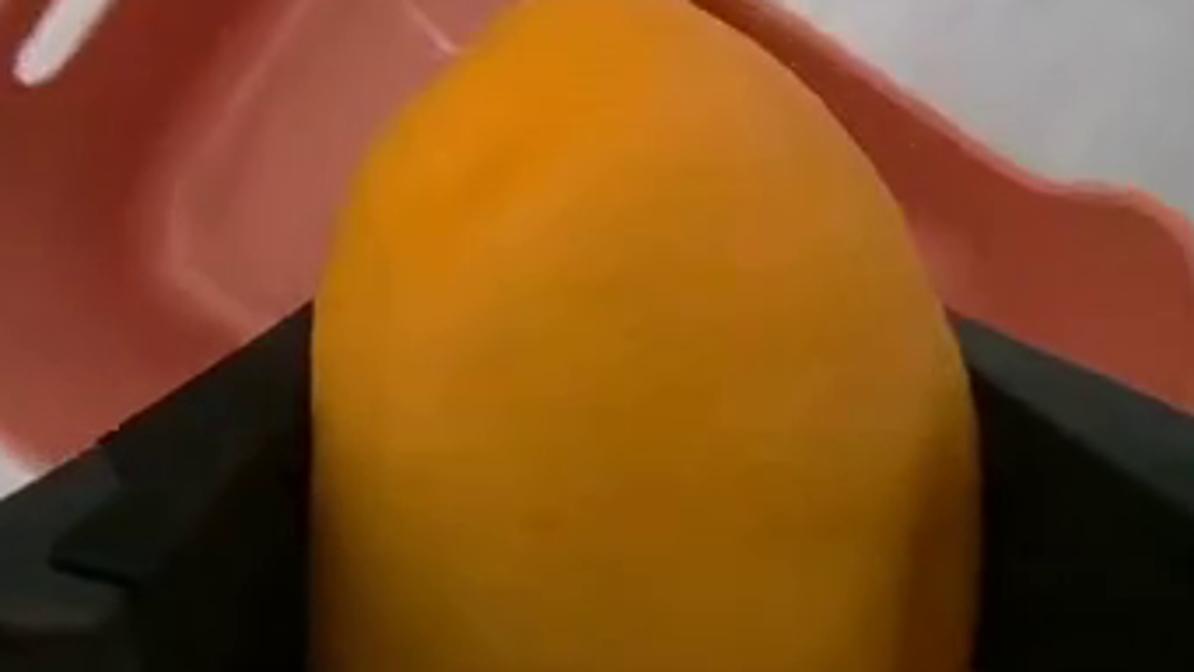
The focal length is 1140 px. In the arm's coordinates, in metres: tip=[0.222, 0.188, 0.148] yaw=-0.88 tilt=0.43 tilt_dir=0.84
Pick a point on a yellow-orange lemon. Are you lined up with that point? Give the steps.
Yellow-orange lemon: pixel (635, 414)
Where the gripper would land: (625, 372)
Offset right in the picture ≈ 0.000 m
Offset up in the picture ≈ 0.001 m
Picture right, in the arm's axes = (cos(yaw), sin(yaw)) = (cos(-0.88), sin(-0.88)) = (0.637, -0.771)
Picture up, in the arm's axes = (-sin(yaw), cos(yaw)) = (0.771, 0.637)
Move = offset right × picture right + offset up × picture up = 0.000 × (0.637, -0.771) + 0.001 × (0.771, 0.637) = (0.001, 0.001) m
Goal = tip + move = (0.222, 0.188) + (0.001, 0.001) = (0.223, 0.189) m
Length of the move = √(0.001² + 0.001²) = 0.001 m
Lined up (within 0.02 m)? 0.001 < 0.02, so yes
